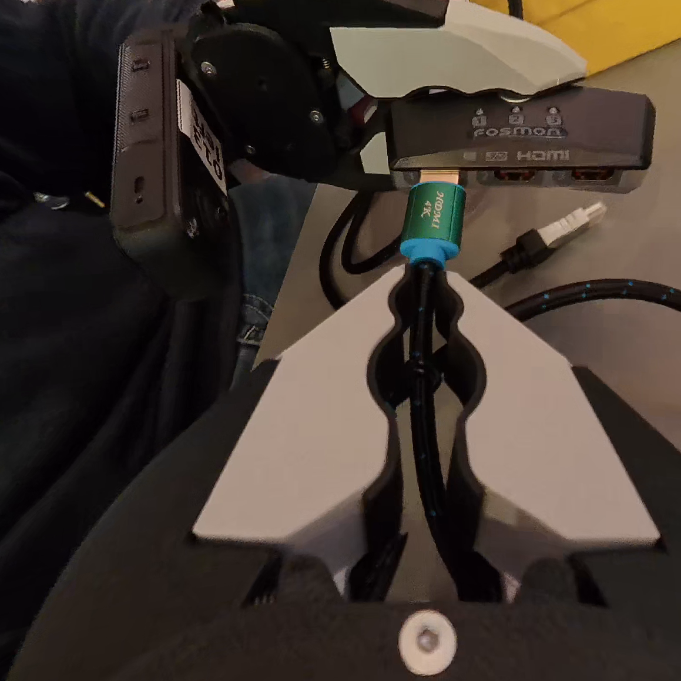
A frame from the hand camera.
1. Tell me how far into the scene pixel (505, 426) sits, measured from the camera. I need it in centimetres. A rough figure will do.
8
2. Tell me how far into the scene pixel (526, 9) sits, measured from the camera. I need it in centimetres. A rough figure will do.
28
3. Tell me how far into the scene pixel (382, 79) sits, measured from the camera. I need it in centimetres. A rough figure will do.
17
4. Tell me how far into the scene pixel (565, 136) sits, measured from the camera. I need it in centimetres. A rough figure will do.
15
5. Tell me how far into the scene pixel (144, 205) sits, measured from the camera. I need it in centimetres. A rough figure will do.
16
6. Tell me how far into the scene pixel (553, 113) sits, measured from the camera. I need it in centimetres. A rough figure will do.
15
